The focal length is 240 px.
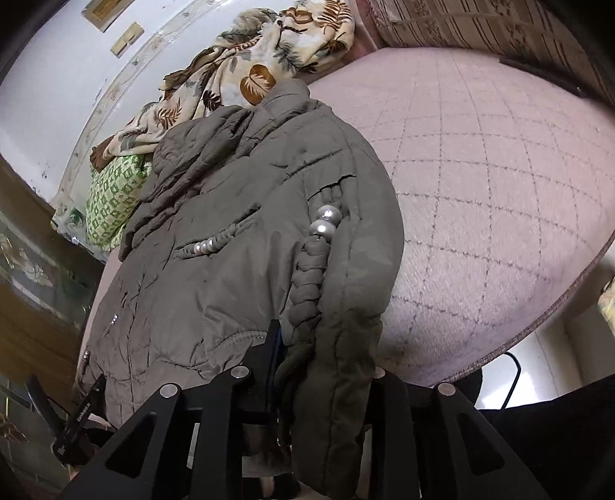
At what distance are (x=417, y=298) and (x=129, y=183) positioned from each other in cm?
86.0

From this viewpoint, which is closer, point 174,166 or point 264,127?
point 264,127

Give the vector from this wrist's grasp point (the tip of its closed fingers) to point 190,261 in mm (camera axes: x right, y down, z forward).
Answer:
(-95, -39, 53)

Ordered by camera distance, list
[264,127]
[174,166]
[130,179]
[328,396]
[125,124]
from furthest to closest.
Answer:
[125,124] > [130,179] > [174,166] > [264,127] > [328,396]

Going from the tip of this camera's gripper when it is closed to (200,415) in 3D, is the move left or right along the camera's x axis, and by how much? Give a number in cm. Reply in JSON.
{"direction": "left", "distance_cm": 3.4}

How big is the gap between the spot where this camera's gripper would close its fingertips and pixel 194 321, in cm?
7.3

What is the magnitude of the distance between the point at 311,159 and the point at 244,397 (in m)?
0.153

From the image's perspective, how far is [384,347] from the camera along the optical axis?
0.318 feet

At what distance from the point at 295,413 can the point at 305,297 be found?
1.81 inches

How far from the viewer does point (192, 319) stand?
0.141 m

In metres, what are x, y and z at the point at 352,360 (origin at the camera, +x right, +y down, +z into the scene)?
(0.017, 0.033, 0.077)

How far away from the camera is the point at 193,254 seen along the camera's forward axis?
18.4 cm

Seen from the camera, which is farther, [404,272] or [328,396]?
[404,272]

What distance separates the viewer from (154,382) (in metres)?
0.136

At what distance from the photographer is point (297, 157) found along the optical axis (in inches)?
6.69

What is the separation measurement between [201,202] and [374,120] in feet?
0.704

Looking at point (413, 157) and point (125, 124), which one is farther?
point (125, 124)

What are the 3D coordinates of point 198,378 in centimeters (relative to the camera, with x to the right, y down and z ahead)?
(-6.1, 6.6, 11.6)

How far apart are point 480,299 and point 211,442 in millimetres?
110

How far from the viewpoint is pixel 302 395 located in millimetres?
74

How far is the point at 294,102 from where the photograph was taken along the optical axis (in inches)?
9.77

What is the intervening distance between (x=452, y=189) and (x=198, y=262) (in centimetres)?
18.5

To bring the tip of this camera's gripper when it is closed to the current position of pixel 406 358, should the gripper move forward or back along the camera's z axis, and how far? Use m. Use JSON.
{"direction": "back", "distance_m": 0.040}

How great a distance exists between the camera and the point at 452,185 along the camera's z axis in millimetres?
115

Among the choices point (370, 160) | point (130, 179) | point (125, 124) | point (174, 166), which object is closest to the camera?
point (370, 160)

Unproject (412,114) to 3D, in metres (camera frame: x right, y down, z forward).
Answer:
(0.106, -0.147, 0.177)

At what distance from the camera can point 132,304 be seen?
8.63 inches
